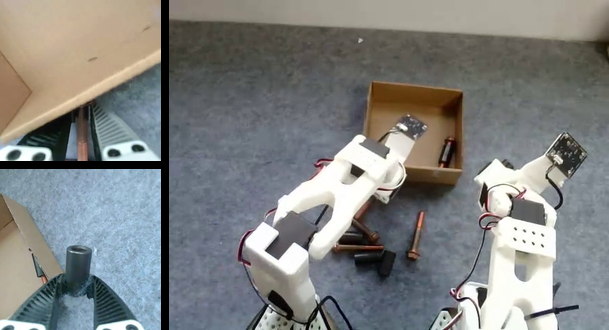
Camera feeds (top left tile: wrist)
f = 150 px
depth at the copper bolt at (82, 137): 11.7 centimeters
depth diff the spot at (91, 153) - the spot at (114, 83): 7.5 centimeters
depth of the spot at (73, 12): 9.9 centimeters
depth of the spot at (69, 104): 6.8 centimeters
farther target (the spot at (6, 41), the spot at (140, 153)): the spot at (6, 41)
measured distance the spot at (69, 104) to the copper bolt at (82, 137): 6.0 centimeters
